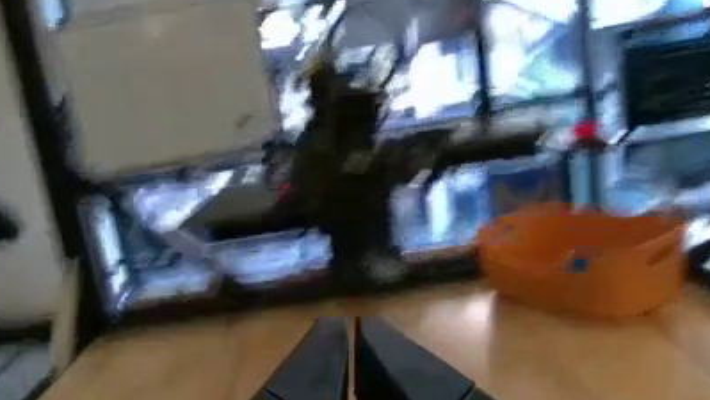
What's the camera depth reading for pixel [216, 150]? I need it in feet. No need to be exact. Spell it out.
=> Eleven feet
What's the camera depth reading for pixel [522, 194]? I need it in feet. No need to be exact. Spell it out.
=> Twelve feet
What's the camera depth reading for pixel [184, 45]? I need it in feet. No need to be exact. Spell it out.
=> Eleven feet
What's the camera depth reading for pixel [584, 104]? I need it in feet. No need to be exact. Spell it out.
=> Twelve feet
